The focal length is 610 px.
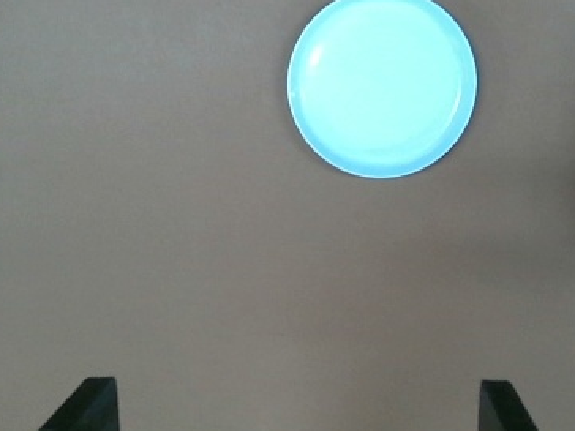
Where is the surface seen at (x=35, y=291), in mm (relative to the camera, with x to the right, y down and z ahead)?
(-275, 82, 699)

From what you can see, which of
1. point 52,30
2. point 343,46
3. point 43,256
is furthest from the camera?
point 43,256

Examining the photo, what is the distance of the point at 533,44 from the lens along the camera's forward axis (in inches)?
23.02

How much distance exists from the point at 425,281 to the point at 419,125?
167 mm

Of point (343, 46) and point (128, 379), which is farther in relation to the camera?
point (128, 379)

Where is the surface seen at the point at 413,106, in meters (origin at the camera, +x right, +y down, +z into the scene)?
(0.126, -0.109, 0.602)

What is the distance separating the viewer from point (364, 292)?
0.658 metres

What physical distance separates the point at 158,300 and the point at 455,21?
0.430 metres

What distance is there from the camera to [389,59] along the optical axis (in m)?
0.593

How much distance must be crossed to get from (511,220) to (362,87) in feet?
0.682

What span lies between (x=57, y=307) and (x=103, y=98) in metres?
0.237

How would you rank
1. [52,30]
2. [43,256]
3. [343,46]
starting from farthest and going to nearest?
[43,256], [52,30], [343,46]

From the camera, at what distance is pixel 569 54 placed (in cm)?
58.3

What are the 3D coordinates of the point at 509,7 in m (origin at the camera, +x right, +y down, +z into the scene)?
(0.220, -0.207, 0.580)

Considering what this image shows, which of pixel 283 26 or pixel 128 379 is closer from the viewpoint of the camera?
pixel 283 26

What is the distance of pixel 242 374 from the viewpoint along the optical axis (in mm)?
693

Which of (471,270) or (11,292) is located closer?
(471,270)

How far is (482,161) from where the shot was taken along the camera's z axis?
61.5cm

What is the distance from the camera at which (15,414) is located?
734 millimetres

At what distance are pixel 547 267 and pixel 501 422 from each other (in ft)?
1.817

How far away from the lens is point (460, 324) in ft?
2.144

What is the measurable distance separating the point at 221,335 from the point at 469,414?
11.32 inches

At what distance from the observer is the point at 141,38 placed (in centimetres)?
62.8
